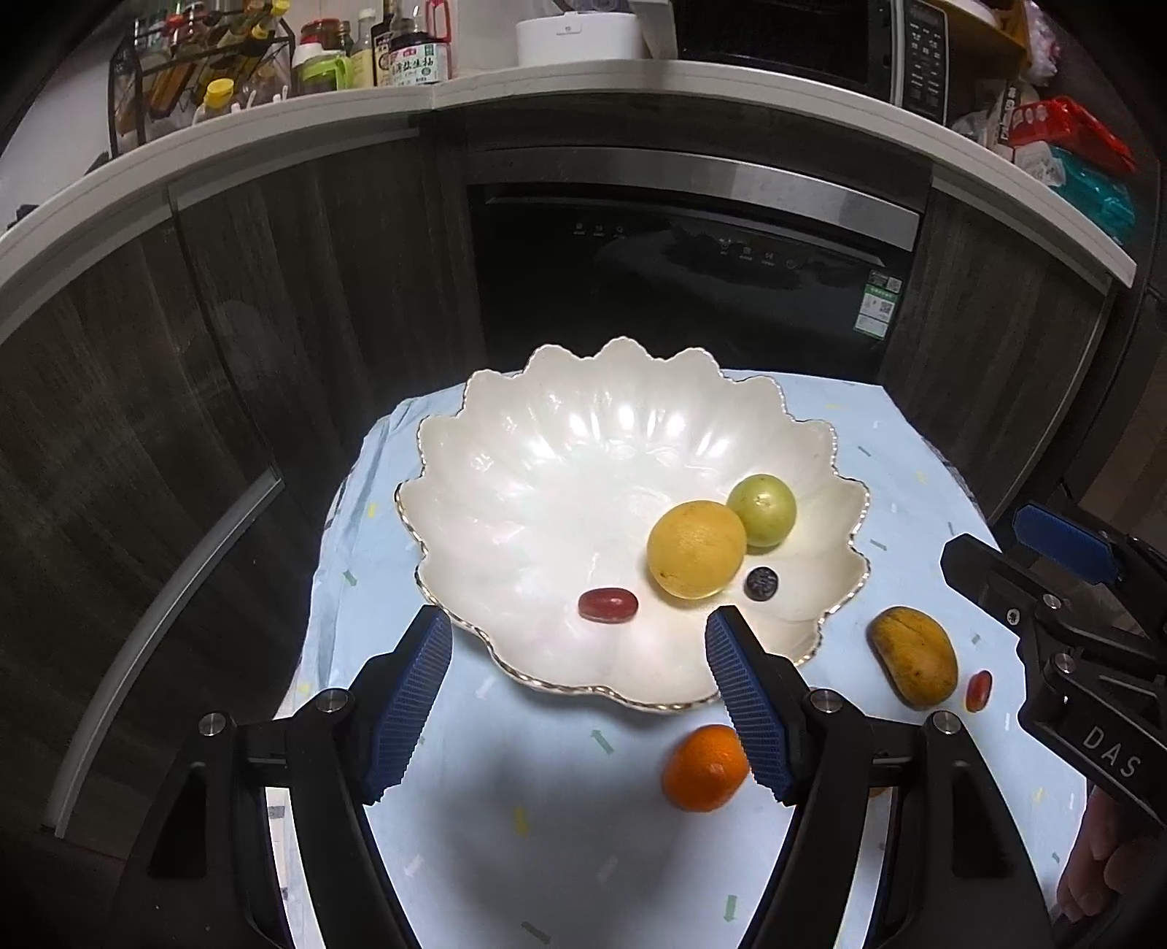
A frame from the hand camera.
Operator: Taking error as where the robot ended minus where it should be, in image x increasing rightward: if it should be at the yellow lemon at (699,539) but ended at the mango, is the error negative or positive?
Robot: positive
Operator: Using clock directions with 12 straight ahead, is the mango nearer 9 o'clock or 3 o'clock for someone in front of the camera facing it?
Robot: 9 o'clock
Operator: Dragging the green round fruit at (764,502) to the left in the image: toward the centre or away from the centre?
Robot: toward the centre
